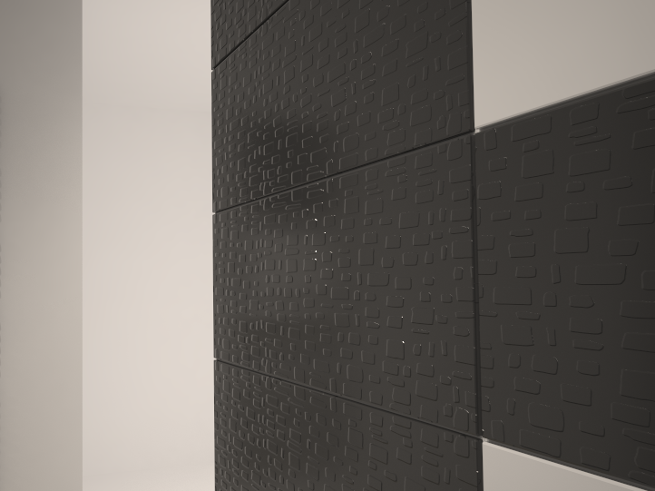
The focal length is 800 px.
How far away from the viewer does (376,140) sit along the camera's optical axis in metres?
0.92

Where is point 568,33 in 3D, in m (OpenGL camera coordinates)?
(0.19, 0.16, -0.62)

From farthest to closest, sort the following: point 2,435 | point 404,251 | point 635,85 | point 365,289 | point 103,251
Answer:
point 103,251 → point 2,435 → point 365,289 → point 404,251 → point 635,85

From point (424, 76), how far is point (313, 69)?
0.30m

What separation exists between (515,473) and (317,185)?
0.51 meters

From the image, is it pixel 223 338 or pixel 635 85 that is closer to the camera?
pixel 635 85

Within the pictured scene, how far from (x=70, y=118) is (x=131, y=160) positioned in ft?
10.2

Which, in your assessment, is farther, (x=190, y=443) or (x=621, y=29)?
(x=190, y=443)

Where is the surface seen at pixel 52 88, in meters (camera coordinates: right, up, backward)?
(-0.88, 0.50, -2.57)

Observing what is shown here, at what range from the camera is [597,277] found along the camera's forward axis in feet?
1.94

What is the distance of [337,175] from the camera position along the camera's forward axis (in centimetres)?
103

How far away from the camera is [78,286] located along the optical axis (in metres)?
2.57

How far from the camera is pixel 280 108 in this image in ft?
3.97

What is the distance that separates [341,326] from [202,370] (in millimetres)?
4915

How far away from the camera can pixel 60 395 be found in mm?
2537

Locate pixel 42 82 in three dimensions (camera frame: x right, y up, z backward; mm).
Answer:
(-911, 522, -2561)

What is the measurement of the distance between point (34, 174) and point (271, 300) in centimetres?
157

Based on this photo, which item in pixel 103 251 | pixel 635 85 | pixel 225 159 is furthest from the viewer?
pixel 103 251

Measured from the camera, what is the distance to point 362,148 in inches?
37.5

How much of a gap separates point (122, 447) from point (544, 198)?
209 inches

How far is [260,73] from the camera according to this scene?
1.30 metres

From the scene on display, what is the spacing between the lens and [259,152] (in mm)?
1302
